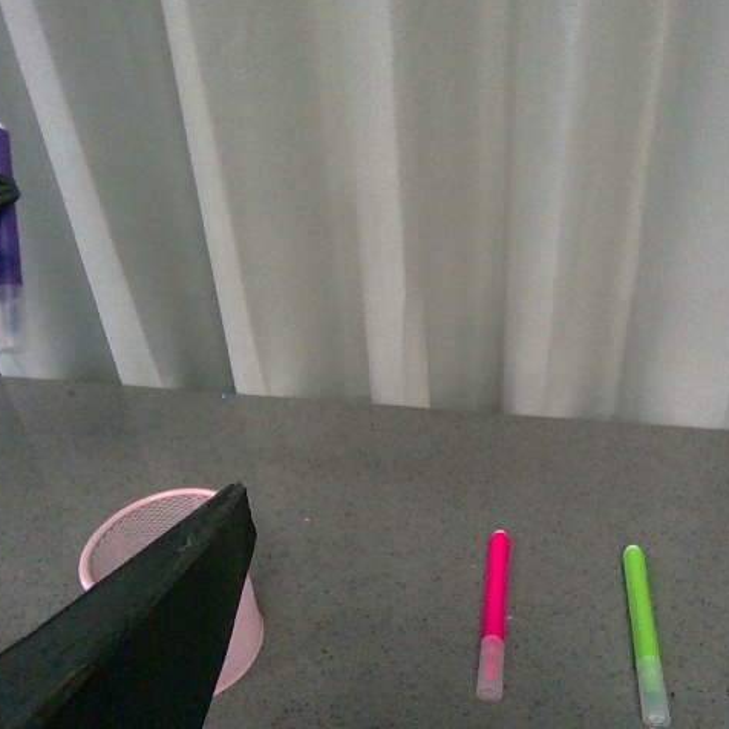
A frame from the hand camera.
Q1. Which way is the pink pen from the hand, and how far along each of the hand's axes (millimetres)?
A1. 32 to the right, 277 down, 249 forward

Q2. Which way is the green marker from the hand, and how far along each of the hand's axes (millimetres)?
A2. 119 to the right, 275 down, 145 forward

